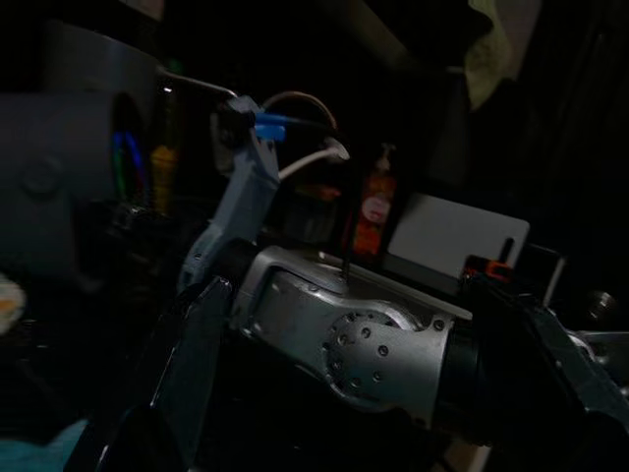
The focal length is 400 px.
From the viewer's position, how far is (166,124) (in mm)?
568

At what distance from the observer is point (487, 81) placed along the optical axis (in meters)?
0.771

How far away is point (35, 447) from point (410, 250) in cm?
92.7

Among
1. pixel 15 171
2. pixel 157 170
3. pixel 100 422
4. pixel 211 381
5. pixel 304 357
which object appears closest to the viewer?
pixel 100 422

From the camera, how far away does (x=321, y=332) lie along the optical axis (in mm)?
235

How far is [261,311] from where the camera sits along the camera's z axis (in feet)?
0.838

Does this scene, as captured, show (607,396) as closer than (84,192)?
Yes

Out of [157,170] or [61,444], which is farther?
[157,170]

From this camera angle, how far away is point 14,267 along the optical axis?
12.52 inches

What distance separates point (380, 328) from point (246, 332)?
0.293 ft

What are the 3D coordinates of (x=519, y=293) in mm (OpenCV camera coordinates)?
(43, 13, 87)

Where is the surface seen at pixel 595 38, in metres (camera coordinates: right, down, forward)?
(0.575, -0.408, 0.839)

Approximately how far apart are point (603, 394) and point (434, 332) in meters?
0.152

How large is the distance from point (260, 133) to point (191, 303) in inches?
8.09

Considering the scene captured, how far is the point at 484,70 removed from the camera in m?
0.748

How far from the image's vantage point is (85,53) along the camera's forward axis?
436 millimetres

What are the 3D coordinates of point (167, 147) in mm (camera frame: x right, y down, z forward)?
(-224, -123, 573)

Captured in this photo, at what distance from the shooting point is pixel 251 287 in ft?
0.826

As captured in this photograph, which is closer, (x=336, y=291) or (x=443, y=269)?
(x=336, y=291)

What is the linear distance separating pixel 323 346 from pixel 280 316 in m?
0.034

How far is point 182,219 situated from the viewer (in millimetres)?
285

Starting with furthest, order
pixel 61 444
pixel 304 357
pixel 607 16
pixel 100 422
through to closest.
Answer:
pixel 607 16, pixel 304 357, pixel 61 444, pixel 100 422

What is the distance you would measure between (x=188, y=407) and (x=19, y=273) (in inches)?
13.03
